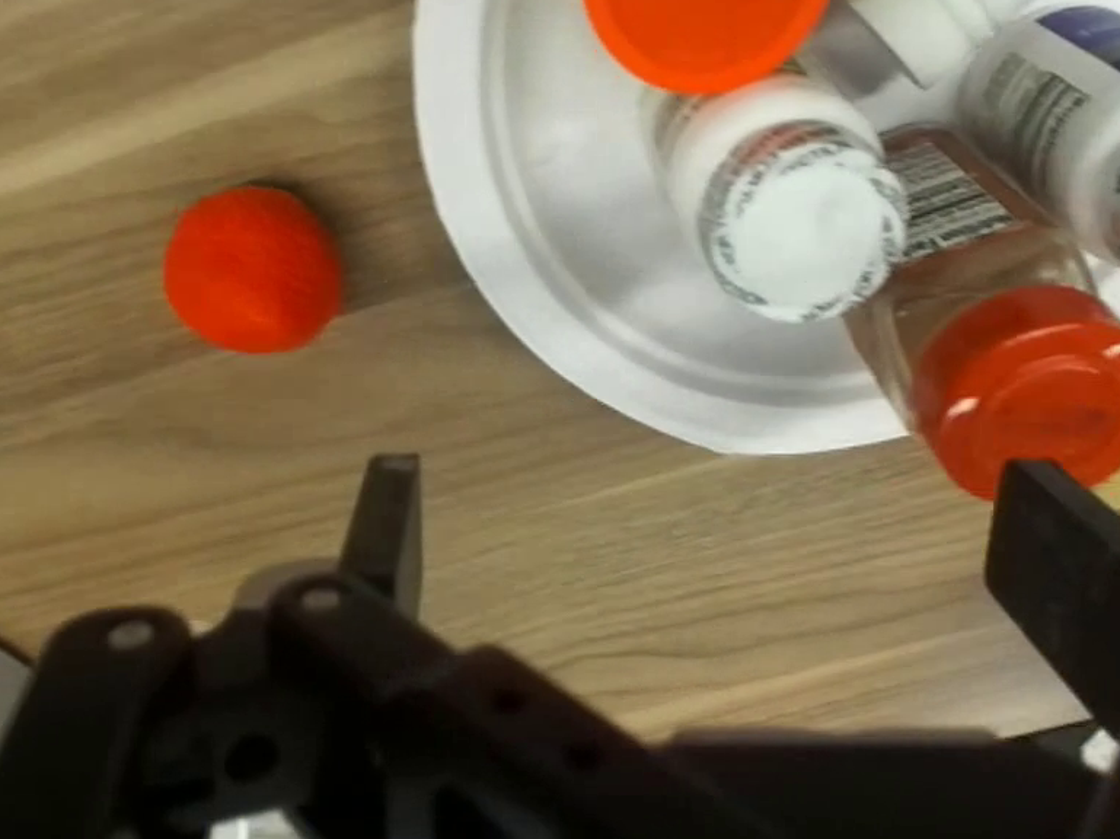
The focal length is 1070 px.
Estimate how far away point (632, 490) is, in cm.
35.0
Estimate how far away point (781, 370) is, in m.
0.32
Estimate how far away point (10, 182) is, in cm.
29.0
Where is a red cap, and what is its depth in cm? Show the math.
Pixel: (1037, 394)
Edges: (947, 472), (1116, 322)
Size in pixels = sqrt((1116 - 947)^2 + (472 - 322)^2) = 226 px
Real size ≈ 4.2 cm
Distance from the camera = focal length * real size / size in pixels = 1070 * 4.2 / 226 = 19.9 cm
